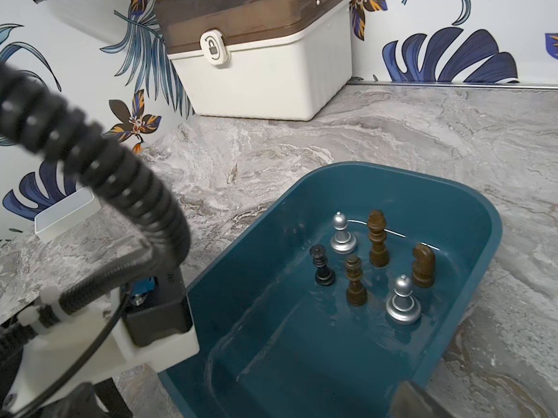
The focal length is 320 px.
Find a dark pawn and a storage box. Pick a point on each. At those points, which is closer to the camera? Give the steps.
Dark pawn: at (324, 274), depth: about 29.0 cm
Storage box: at (257, 26), depth: about 47.9 cm
Compare the depths: 29.0 < 47.9
Closer to the camera: dark pawn
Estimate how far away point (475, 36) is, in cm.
46.5
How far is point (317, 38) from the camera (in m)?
0.488
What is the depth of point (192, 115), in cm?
74.0
